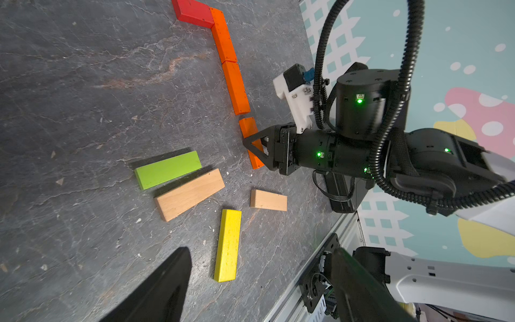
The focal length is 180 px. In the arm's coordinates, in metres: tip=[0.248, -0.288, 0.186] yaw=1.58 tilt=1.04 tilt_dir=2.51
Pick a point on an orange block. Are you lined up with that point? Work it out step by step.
Orange block: pixel (247, 123)
Going straight down, the gripper lands at: (155, 234)
Error right in the picture ≈ 0.125 m
Error up in the picture ≈ 0.171 m
Picture right, in the arm's axes = (cos(yaw), sin(yaw)) = (cos(1.58), sin(1.58)) = (-0.009, 1.000)
Picture up, in the arm's axes = (-sin(yaw), cos(yaw)) = (-1.000, -0.009)
Move = error right · picture right + error up · picture up = 0.125 · (-0.009, 1.000) + 0.171 · (-1.000, -0.009) = (-0.172, 0.123) m
Target = tip + move = (0.248, -0.288) + (-0.172, 0.123) = (0.076, -0.165) m
Distance to move = √((-0.172)² + 0.123²) = 0.211 m
Lined up (within 0.02 m)? 0.211 ≥ 0.02, so no
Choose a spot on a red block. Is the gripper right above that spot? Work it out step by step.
Red block: pixel (192, 11)
Going straight down, the gripper lands at: (155, 234)
Error right in the picture ≈ 0.000 m
Error up in the picture ≈ 0.309 m
Picture right, in the arm's axes = (cos(yaw), sin(yaw)) = (cos(1.58), sin(1.58)) = (-0.009, 1.000)
Picture up, in the arm's axes = (-sin(yaw), cos(yaw)) = (-1.000, -0.009)
Move = error right · picture right + error up · picture up = 0.000 · (-0.009, 1.000) + 0.309 · (-1.000, -0.009) = (-0.309, -0.003) m
Target = tip + move = (0.248, -0.288) + (-0.309, -0.003) = (-0.061, -0.291) m
Distance to move = √((-0.309)² + (-0.003)²) = 0.309 m
Lined up (within 0.02 m)? 0.309 ≥ 0.02, so no
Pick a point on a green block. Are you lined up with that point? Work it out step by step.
Green block: pixel (154, 173)
Going straight down, the gripper lands at: (155, 234)
Error right in the picture ≈ -0.014 m
Error up in the picture ≈ 0.064 m
Picture right, in the arm's axes = (cos(yaw), sin(yaw)) = (cos(1.58), sin(1.58)) = (-0.009, 1.000)
Picture up, in the arm's axes = (-sin(yaw), cos(yaw)) = (-1.000, -0.009)
Move = error right · picture right + error up · picture up = -0.014 · (-0.009, 1.000) + 0.064 · (-1.000, -0.009) = (-0.064, -0.015) m
Target = tip + move = (0.248, -0.288) + (-0.064, -0.015) = (0.184, -0.303) m
Distance to move = √((-0.064)² + (-0.015)²) = 0.066 m
Lined up (within 0.02 m)? 0.066 ≥ 0.02, so no
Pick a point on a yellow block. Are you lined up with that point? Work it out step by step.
Yellow block: pixel (231, 216)
Going straight down, the gripper lands at: (155, 234)
Error right in the picture ≈ 0.098 m
Error up in the picture ≈ 0.018 m
Picture right, in the arm's axes = (cos(yaw), sin(yaw)) = (cos(1.58), sin(1.58)) = (-0.009, 1.000)
Picture up, in the arm's axes = (-sin(yaw), cos(yaw)) = (-1.000, -0.009)
Move = error right · picture right + error up · picture up = 0.098 · (-0.009, 1.000) + 0.018 · (-1.000, -0.009) = (-0.019, 0.098) m
Target = tip + move = (0.248, -0.288) + (-0.019, 0.098) = (0.229, -0.190) m
Distance to move = √((-0.019)² + 0.098²) = 0.100 m
Lined up (within 0.02 m)? 0.100 ≥ 0.02, so no
